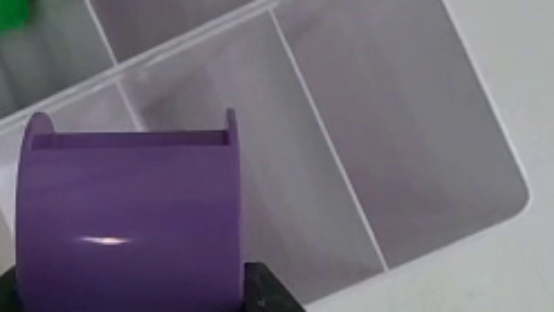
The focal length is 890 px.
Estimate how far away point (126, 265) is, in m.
0.126
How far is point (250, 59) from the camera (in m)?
0.310
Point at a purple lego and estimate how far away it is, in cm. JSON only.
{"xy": [131, 218], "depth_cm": 12.6}
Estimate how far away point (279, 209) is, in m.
0.338
